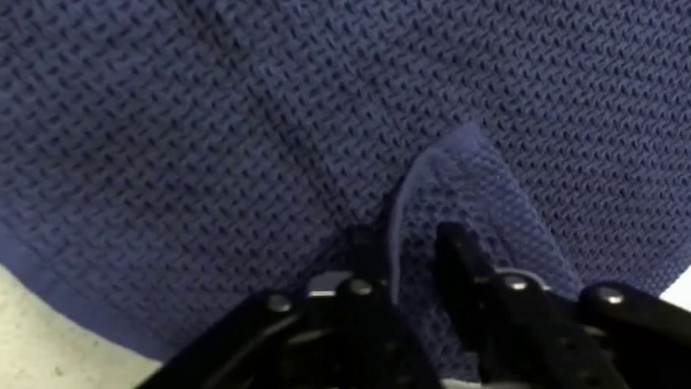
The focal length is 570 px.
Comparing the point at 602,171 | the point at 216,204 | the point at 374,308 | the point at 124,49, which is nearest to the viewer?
the point at 374,308

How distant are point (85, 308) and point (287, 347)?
2.82 inches

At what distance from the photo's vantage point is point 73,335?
15.5cm

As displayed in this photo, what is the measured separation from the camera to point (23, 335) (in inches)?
5.91

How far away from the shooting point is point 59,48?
0.13 metres

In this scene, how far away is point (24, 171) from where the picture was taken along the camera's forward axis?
5.41 inches

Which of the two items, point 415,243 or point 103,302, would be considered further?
point 415,243

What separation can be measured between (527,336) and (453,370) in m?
0.10

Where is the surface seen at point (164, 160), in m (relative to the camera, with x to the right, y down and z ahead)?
(-0.049, -0.009, 0.149)

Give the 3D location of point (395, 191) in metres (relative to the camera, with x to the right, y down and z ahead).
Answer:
(0.015, -0.001, 0.179)

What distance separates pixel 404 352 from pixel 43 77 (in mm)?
106

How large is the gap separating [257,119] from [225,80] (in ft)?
0.04

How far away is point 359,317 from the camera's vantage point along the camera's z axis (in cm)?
10.9

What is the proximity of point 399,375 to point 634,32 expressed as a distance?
0.16m

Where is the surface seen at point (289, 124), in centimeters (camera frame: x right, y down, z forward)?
(-1.6, -2.0, 15.9)

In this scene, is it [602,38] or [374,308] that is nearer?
[374,308]

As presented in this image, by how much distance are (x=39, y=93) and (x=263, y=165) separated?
2.38 inches

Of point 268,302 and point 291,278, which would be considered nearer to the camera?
point 268,302

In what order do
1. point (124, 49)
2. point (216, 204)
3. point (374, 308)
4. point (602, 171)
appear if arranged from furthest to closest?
point (602, 171)
point (216, 204)
point (124, 49)
point (374, 308)

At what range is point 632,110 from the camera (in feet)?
0.68

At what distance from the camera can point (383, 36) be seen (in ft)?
0.53

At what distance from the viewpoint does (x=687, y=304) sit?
25.2cm

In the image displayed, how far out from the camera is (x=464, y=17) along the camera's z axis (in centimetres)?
17.0
